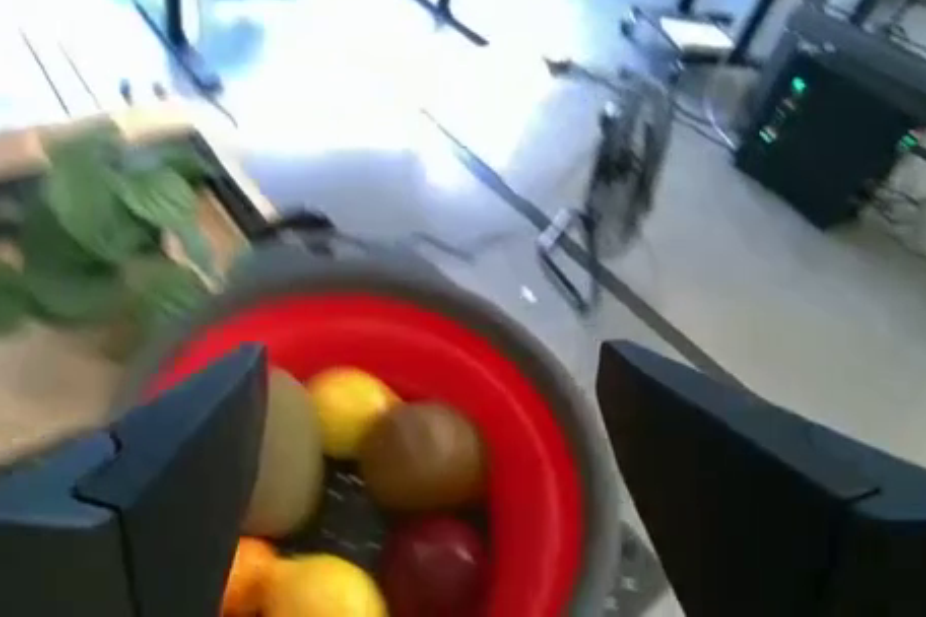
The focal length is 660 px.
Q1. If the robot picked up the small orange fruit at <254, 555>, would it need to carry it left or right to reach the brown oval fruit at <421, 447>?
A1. Right.

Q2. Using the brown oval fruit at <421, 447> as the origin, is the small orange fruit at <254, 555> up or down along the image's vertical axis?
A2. Down.

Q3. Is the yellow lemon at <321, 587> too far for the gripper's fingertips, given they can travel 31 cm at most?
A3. Nope.

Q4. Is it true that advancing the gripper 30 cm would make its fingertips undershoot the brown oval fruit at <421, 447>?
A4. Nope.

